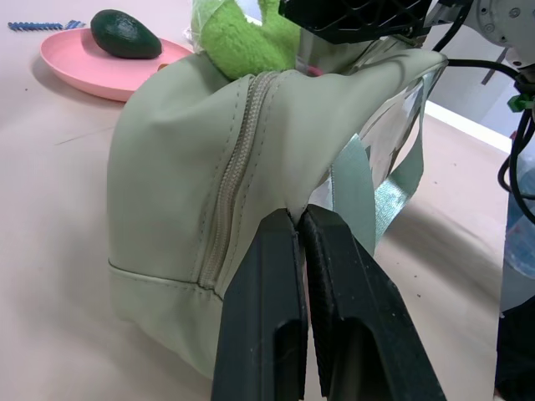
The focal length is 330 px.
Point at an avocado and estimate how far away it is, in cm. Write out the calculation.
Position in the image: (125, 32)
Edges: (112, 55), (138, 20)
Apparent size = sqrt((138 - 112)^2 + (55 - 20)^2) = 44 px
Actual size ≈ 5.8 cm
Depth = focal length * actual size / apparent size = 330 * 5.8 / 44 = 43.5 cm
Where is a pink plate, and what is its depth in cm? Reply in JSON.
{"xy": [92, 70], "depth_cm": 40.1}
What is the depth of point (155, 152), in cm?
12.5
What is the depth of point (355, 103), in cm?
11.4
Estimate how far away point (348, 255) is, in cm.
7.0
